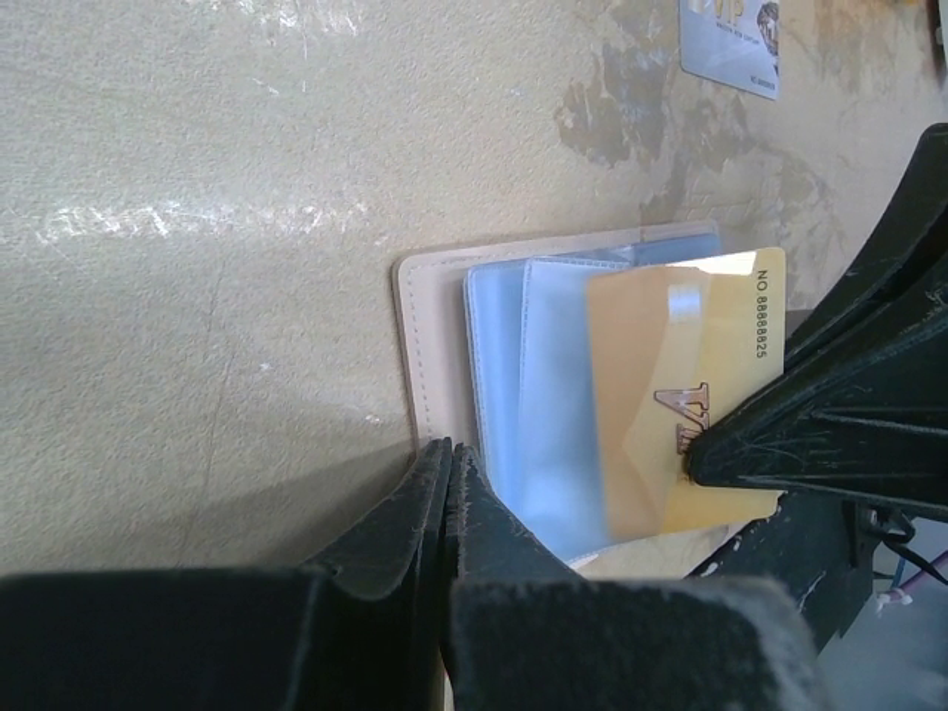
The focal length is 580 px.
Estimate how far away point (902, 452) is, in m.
0.16
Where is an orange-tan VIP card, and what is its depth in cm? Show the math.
Location: (686, 334)
Endpoints: (597, 403), (759, 388)
Size in pixels = √((759 - 597)² + (403 - 388)²) = 163 px
Physical size ≈ 4.7 cm
Depth = focal length × physical size / size in pixels = 580 × 4.7 / 163 = 16.7 cm
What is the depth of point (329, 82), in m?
0.13
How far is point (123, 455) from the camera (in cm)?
10.6
